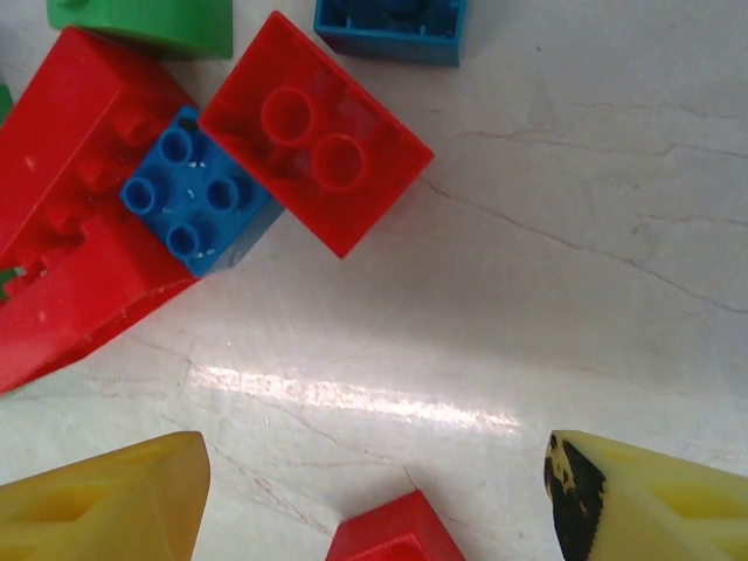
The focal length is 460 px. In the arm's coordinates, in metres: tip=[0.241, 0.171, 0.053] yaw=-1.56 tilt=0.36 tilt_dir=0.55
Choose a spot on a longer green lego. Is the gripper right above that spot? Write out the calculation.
Longer green lego: pixel (180, 28)
Where the gripper would land: (402, 378)
Gap right in the image ≈ -0.052 m
Gap up in the image ≈ 0.094 m
Image right, in the arm's axes = (cos(yaw), sin(yaw)) = (cos(-1.56), sin(-1.56)) = (0.011, -1.000)
Image up, in the arm's axes = (-sin(yaw), cos(yaw)) = (1.000, 0.011)
Move = gap right × image right + gap up × image up = -0.052 × (0.011, -1.000) + 0.094 × (1.000, 0.011) = (0.093, 0.053) m
Target = tip + move = (0.241, 0.171) + (0.093, 0.053) = (0.334, 0.224) m
Distance to move = √(0.093² + 0.053²) = 0.107 m
Lined up (within 0.02 m)? 0.107 ≥ 0.02, so no
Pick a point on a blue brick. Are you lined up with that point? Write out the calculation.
Blue brick: pixel (191, 193)
Where the gripper would land: (402, 378)
Gap right in the image ≈ -0.051 m
Gap up in the image ≈ 0.054 m
Image right, in the arm's axes = (cos(yaw), sin(yaw)) = (cos(-1.56), sin(-1.56)) = (0.011, -1.000)
Image up, in the arm's axes = (-sin(yaw), cos(yaw)) = (1.000, 0.011)
Move = gap right × image right + gap up × image up = -0.051 × (0.011, -1.000) + 0.054 × (1.000, 0.011) = (0.053, 0.052) m
Target = tip + move = (0.241, 0.171) + (0.053, 0.052) = (0.294, 0.223) m
Distance to move = √(0.053² + 0.052²) = 0.074 m
Lined up (within 0.02 m)? 0.074 ≥ 0.02, so no
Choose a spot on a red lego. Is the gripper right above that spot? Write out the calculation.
Red lego: pixel (289, 116)
Where the gripper would land: (402, 378)
Gap right in the image ≈ -0.024 m
Gap up in the image ≈ 0.071 m
Image right, in the arm's axes = (cos(yaw), sin(yaw)) = (cos(-1.56), sin(-1.56)) = (0.011, -1.000)
Image up, in the arm's axes = (-sin(yaw), cos(yaw)) = (1.000, 0.011)
Move = gap right × image right + gap up × image up = -0.024 × (0.011, -1.000) + 0.071 × (1.000, 0.011) = (0.071, 0.025) m
Target = tip + move = (0.241, 0.171) + (0.071, 0.025) = (0.312, 0.196) m
Distance to move = √(0.071² + 0.025²) = 0.075 m
Lined up (within 0.02 m)? 0.075 ≥ 0.02, so no
